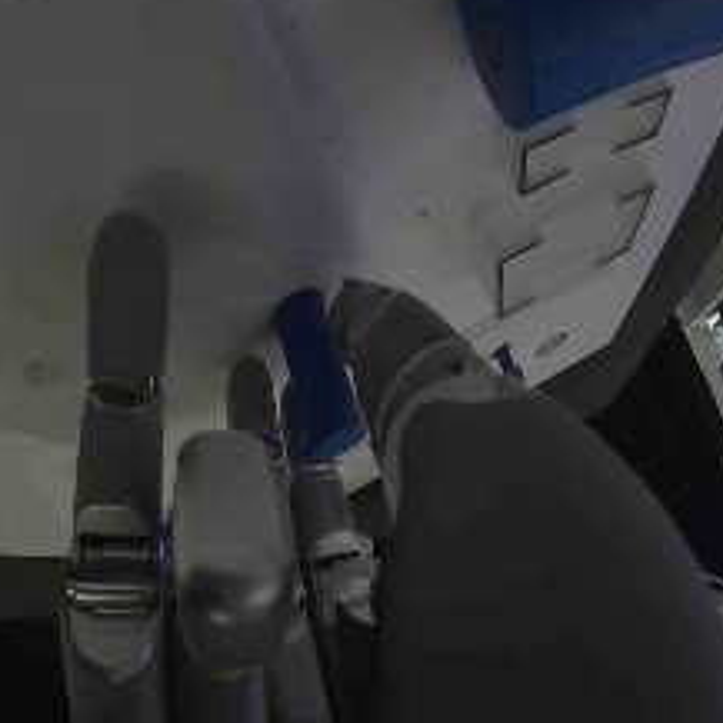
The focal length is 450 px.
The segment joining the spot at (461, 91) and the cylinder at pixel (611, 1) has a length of 4.7 cm.
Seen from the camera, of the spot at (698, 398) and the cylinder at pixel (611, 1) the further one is the spot at (698, 398).
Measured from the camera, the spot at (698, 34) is 7.3 cm away.
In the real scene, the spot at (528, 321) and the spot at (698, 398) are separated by 145.5 cm, point to point.
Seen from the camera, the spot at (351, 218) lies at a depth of 11.7 cm.
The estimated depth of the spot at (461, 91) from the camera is 11.3 cm.
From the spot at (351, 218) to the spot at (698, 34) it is 8.9 cm.
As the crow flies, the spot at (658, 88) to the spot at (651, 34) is 7.0 cm.
